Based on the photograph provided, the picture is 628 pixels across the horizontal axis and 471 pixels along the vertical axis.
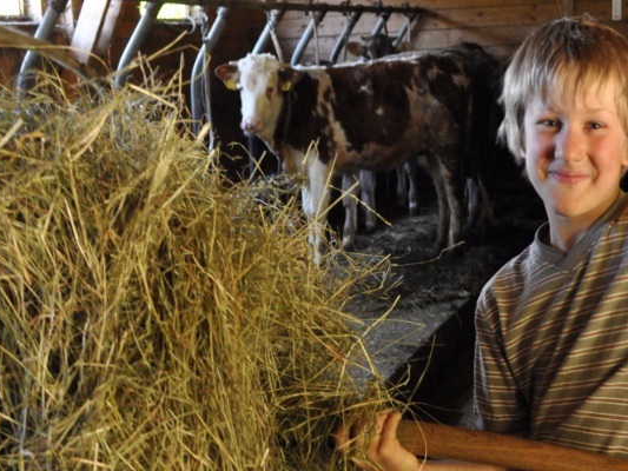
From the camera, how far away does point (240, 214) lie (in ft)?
3.81

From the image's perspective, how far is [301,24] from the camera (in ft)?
24.8

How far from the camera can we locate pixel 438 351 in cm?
389

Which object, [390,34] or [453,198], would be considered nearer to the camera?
[453,198]

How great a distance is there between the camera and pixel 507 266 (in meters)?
1.46

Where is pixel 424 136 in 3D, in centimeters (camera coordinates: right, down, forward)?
(74, -67, 575)

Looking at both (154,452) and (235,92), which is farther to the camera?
(235,92)

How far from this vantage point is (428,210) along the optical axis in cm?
708

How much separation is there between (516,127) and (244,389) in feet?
2.41

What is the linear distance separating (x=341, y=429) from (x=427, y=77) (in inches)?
188

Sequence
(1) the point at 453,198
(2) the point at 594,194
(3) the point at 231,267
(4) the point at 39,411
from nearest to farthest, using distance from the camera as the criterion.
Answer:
(4) the point at 39,411, (3) the point at 231,267, (2) the point at 594,194, (1) the point at 453,198

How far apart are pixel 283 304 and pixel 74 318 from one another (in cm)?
35

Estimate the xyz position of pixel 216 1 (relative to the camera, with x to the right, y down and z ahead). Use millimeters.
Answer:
(-461, -1116, 4209)

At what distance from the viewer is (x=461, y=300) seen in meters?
4.31

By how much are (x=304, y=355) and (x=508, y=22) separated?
6172 mm

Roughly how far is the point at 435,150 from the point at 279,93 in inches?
47.7

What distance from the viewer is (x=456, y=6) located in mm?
7066

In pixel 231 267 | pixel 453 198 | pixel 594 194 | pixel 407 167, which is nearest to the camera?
pixel 231 267

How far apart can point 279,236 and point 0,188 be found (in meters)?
0.46

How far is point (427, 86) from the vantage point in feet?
18.6

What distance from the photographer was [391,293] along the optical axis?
4502mm

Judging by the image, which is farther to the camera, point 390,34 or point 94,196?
point 390,34

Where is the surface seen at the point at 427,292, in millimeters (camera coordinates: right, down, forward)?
(593, 299, 4497)
